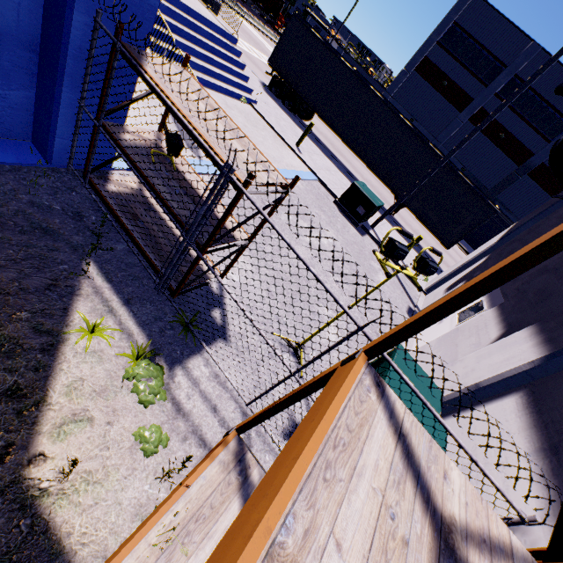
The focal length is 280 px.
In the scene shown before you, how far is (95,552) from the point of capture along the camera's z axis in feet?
7.44

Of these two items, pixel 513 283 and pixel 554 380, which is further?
pixel 513 283

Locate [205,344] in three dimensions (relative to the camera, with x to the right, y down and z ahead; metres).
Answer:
(-1.09, 0.90, 4.03)

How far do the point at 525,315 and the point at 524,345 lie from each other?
1430 mm

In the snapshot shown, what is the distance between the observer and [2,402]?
2.47 metres

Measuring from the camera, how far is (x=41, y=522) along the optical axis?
7.22ft

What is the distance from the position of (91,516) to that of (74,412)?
35.3 inches

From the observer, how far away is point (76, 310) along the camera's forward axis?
316 centimetres

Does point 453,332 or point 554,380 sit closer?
point 554,380

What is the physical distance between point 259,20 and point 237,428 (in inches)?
2751

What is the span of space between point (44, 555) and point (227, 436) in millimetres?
1630

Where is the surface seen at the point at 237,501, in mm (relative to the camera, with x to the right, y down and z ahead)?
(-446, 2258, 2885)

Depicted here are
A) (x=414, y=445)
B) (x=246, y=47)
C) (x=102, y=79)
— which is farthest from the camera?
(x=246, y=47)

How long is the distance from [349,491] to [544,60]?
130 feet

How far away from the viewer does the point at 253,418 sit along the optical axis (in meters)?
3.06

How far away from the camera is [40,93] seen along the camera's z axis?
12.6 feet

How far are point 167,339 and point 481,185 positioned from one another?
120ft

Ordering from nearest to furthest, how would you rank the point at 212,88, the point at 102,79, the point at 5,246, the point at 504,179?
the point at 5,246 → the point at 102,79 → the point at 212,88 → the point at 504,179

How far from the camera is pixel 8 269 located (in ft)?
10.2

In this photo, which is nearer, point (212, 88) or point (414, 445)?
point (414, 445)

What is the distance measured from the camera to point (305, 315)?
19.3 feet

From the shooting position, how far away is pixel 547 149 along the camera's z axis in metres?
26.7

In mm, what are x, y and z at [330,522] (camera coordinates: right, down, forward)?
(214, 1057, 1232)
